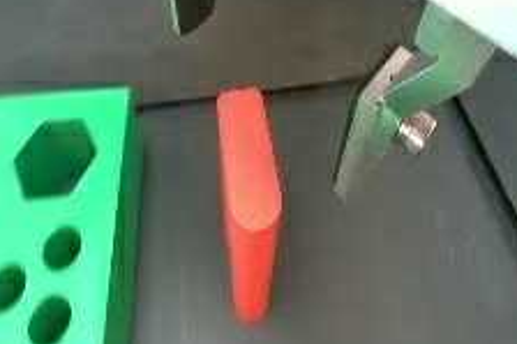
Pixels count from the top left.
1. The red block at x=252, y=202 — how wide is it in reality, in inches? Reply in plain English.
The red block at x=252, y=202 has a width of 1.0 in.
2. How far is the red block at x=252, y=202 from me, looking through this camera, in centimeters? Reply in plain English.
The distance from the camera to the red block at x=252, y=202 is 16.2 cm.
